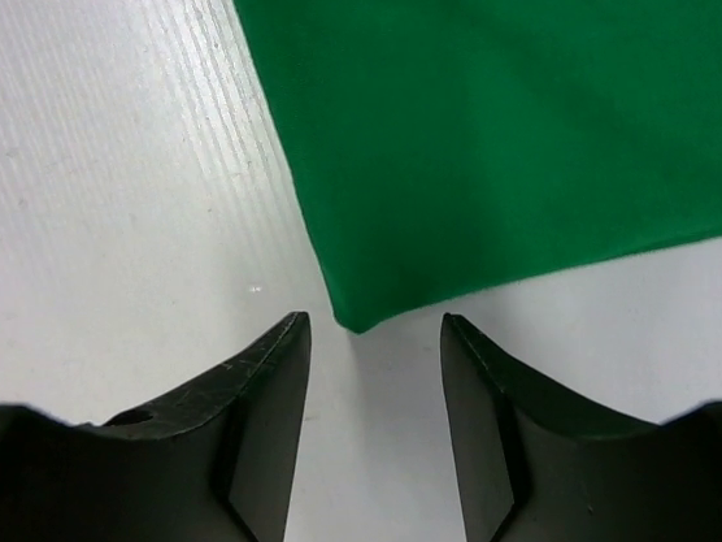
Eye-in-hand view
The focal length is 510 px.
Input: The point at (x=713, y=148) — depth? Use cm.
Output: 15.1 centimetres.
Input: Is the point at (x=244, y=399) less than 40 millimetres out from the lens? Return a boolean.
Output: False
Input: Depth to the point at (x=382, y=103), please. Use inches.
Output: 6.1 inches.
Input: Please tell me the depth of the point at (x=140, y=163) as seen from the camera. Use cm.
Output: 17.1 centimetres.
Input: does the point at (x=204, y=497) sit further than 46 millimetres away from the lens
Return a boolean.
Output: True
